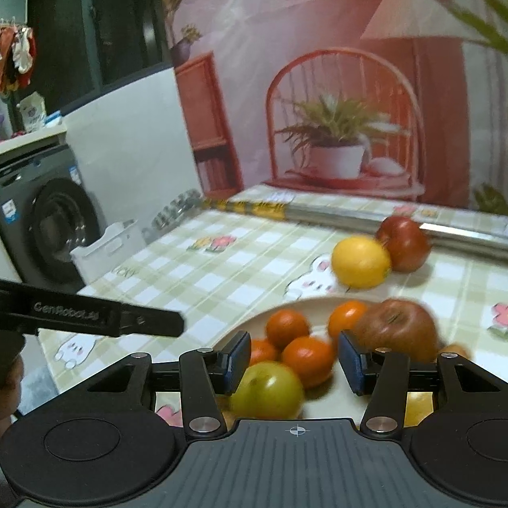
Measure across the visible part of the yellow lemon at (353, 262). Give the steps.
True size ≈ 6.1 cm
Edges: (330, 262), (390, 262)
Size in pixels = 390 − 330 = 60 px
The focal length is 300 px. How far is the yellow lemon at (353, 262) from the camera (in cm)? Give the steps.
Depth = focal length × true size / size in pixels = 300 × 6.1 / 60 = 30.5 cm
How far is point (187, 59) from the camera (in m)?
0.735
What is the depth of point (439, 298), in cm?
28.1
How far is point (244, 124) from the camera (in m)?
0.787
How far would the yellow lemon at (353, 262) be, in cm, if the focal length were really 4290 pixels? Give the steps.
Depth = focal length × true size / size in pixels = 4290 × 6.1 / 60 = 436.1 cm
